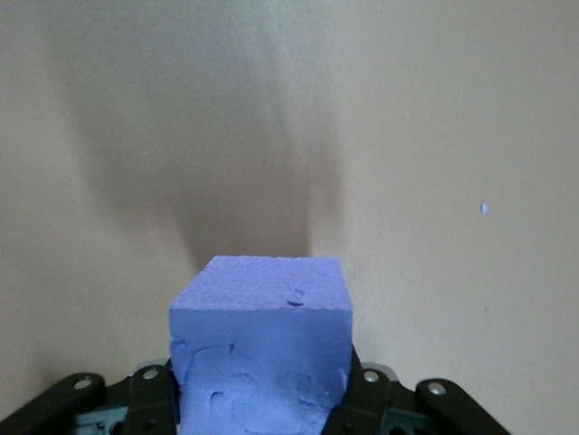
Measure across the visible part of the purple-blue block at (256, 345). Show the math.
True size ≈ 5.8 cm
Edges: (171, 345), (351, 345)
Size in the image = 351 - 171 = 180 px
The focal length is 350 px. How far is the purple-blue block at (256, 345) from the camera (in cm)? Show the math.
Distance = focal length × true size / size in the image = 350 × 5.8 / 180 = 11.3 cm
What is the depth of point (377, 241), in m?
0.211
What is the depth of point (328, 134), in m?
0.198
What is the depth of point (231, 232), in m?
0.206
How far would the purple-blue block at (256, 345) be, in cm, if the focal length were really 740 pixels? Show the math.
Distance = focal length × true size / size in the image = 740 × 5.8 / 180 = 23.8 cm
